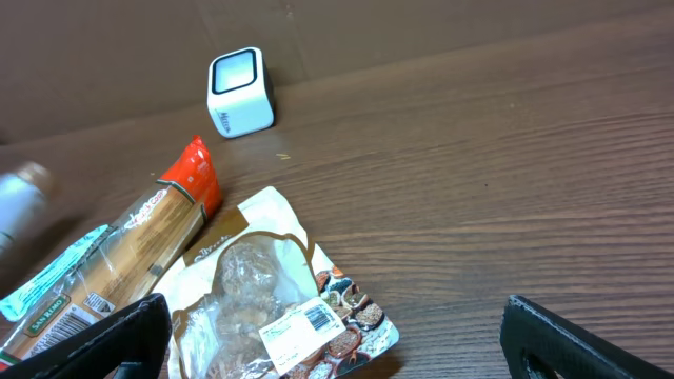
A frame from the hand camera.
distance from fingertips to the packet located at 275,317 (meters): 0.159
distance from fingertips to the printed barcode located at 319,317 (meters): 0.141
